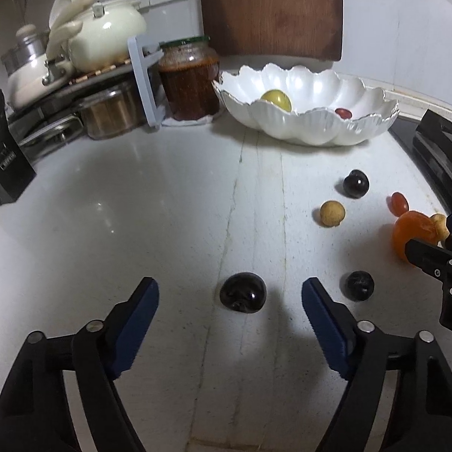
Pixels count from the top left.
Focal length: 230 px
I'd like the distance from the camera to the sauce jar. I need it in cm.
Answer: About 29.9 cm.
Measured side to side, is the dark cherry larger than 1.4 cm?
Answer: Yes.
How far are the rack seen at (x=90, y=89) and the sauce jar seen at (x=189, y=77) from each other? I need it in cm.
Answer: About 17.7 cm.
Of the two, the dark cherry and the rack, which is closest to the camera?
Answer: The dark cherry.
